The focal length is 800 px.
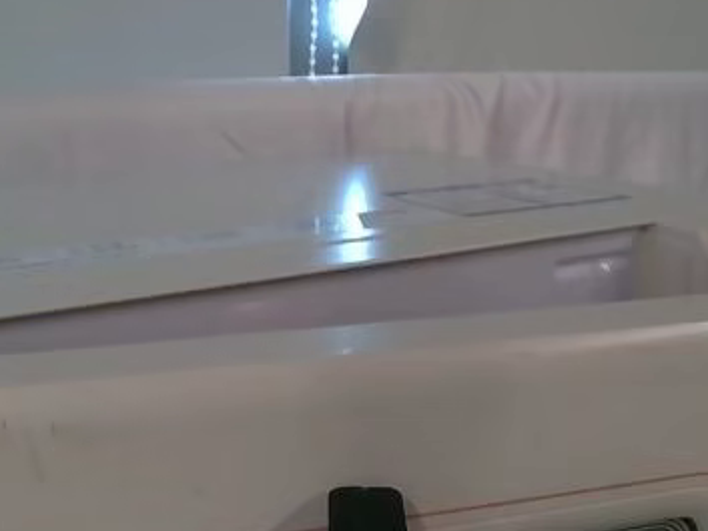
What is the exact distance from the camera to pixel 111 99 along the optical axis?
49.6 cm

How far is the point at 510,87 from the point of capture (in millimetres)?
655

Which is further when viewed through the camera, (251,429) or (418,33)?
(418,33)

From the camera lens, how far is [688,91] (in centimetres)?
76.2

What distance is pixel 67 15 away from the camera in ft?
2.271

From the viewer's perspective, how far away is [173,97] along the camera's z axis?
51.8cm

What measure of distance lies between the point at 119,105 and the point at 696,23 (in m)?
0.779

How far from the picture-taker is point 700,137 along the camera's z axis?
778 millimetres

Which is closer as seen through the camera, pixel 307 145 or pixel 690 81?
pixel 307 145

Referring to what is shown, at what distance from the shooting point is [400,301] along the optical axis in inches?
9.49

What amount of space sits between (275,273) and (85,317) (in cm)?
5.4

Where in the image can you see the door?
(273,417)

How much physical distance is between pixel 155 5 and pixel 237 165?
11.67 inches

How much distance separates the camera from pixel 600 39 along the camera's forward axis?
3.069 ft

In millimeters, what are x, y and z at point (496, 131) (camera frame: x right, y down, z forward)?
(116, -110, 651)

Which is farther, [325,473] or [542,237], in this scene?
[542,237]

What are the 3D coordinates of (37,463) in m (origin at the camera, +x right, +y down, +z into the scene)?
(-0.065, 0.041, 0.163)

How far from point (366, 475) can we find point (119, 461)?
0.053 meters
